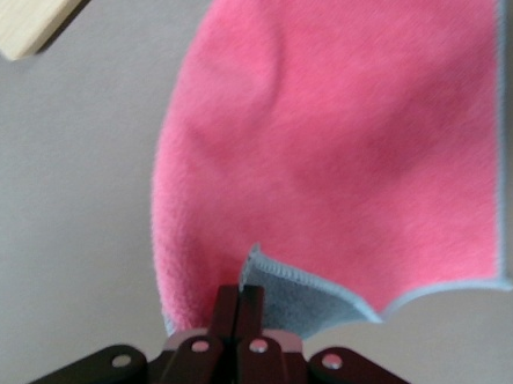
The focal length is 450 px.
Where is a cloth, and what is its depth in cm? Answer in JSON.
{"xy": [350, 125], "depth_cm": 22.9}
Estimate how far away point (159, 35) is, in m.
0.240
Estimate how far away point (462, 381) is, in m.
0.302
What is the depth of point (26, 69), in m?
0.257
